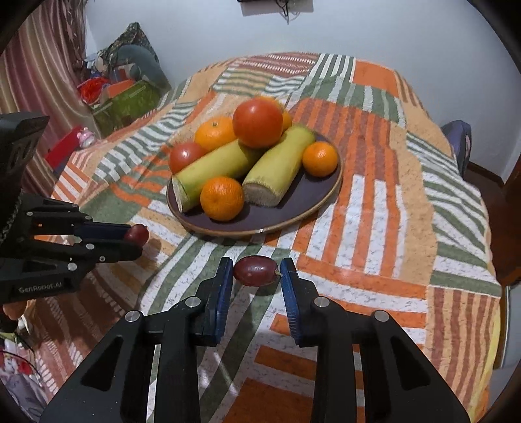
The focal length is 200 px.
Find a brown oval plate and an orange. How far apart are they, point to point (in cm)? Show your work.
Brown oval plate: at (308, 191), depth ≈ 17.4 cm
Orange: at (221, 197), depth ≈ 15.9 cm
Difference across the image ≈ 7.4 cm
Depth difference = 17.4 - 15.9 = 1.5 cm
Distance = √(difference across the image² + depth difference²) = √(7.4² + 1.5²) = 7.6 cm
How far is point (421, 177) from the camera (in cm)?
17.2
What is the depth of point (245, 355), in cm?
10.4
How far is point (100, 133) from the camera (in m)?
1.23
